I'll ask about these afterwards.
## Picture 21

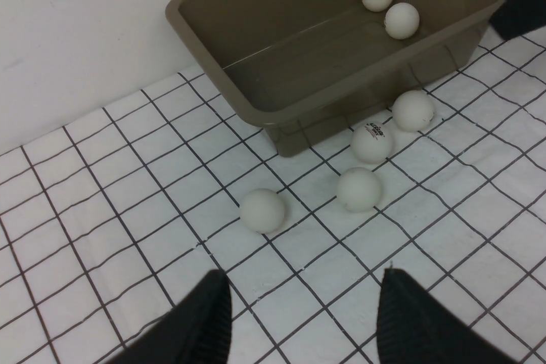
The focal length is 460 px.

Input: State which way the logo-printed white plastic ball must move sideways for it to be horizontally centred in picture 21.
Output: left
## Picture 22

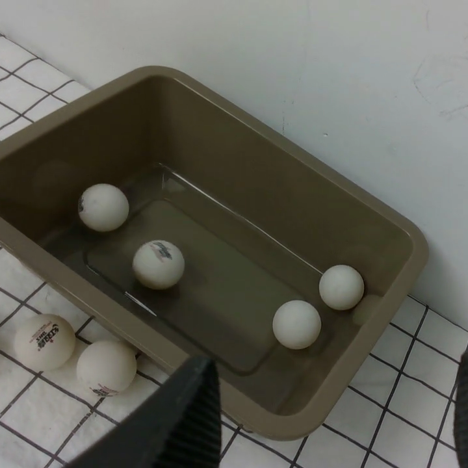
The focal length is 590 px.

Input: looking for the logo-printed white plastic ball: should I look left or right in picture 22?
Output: left
